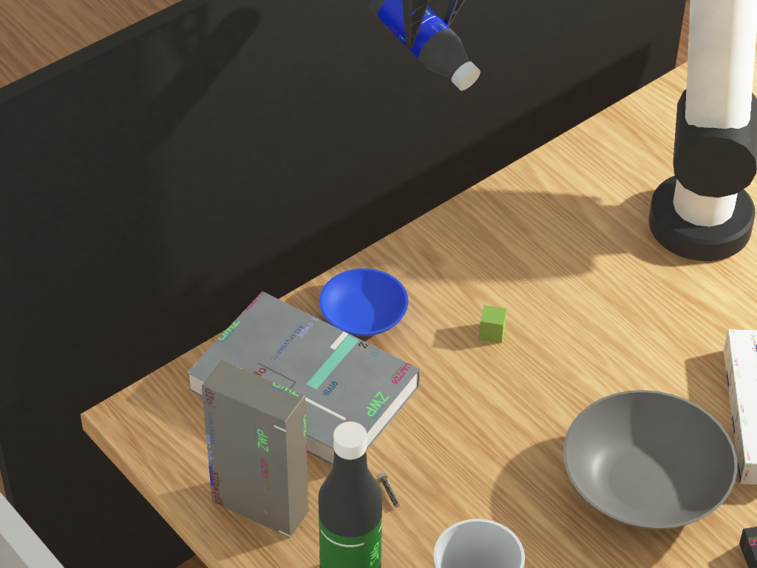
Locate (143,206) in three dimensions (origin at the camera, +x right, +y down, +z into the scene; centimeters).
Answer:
(-27.4, -9.0, 224.6)

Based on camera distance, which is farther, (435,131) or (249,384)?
(435,131)

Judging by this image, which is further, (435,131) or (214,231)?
(435,131)

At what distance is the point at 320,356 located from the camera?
2069 millimetres

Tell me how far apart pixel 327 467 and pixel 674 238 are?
49.7 cm

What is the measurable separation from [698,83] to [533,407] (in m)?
0.39

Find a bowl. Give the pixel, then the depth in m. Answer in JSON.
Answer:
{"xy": [364, 302], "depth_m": 2.157}

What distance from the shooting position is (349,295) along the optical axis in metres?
2.16

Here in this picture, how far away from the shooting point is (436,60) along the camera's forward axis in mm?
2076

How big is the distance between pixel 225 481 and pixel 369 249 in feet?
1.30

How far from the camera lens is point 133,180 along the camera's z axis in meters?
2.21

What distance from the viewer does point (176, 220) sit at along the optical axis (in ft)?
7.55

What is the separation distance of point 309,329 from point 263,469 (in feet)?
0.83

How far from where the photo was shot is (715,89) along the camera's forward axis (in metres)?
2.05

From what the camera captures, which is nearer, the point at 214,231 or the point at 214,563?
the point at 214,563

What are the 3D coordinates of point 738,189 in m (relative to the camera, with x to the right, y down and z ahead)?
(0.396, -0.104, 2.130)

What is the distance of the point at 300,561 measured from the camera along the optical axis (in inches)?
75.75

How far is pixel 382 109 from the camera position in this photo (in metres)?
2.44
